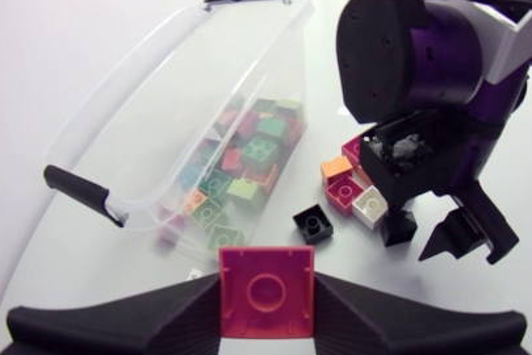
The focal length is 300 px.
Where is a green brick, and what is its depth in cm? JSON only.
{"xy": [262, 150], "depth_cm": 28.5}
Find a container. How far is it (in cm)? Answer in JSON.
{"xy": [175, 143], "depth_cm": 37.9}
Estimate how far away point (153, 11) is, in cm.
56.2
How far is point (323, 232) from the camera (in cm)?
29.0
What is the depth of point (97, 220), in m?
0.410
